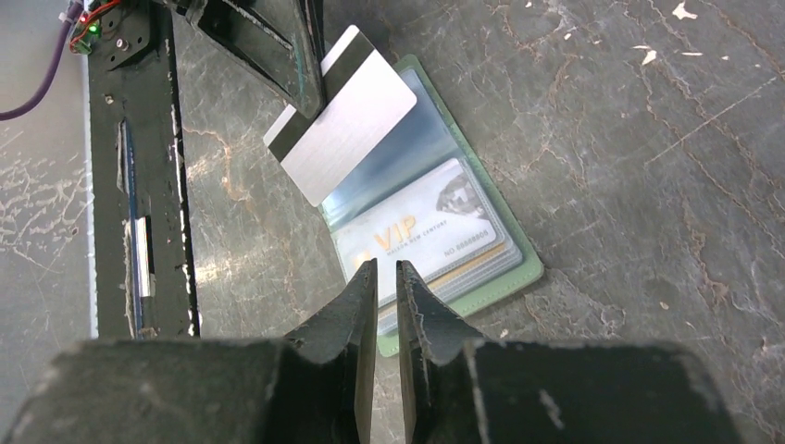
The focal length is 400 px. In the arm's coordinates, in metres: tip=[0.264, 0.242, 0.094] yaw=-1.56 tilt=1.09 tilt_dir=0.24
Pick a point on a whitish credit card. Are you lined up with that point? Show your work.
Whitish credit card: at (429, 227)
Where the gripper would land if it went straight down: (447, 274)
Offset right in the image ≈ -0.005 m
Offset up in the image ≈ 0.025 m
Image right, in the arm's axes = (cos(yaw), sin(yaw)) = (cos(-1.56), sin(-1.56)) = (0.011, -1.000)
Image up, in the arm's axes = (-sin(yaw), cos(yaw)) = (1.000, 0.011)
Move = offset right × image right + offset up × image up = -0.005 × (0.011, -1.000) + 0.025 × (1.000, 0.011) = (0.025, 0.005) m
Goal = tip + move = (0.264, 0.242) + (0.025, 0.005) = (0.289, 0.247) m
Distance to move = √(0.025² + 0.005²) = 0.025 m
Lined up (within 0.02 m)? 0.025 ≥ 0.02, so no
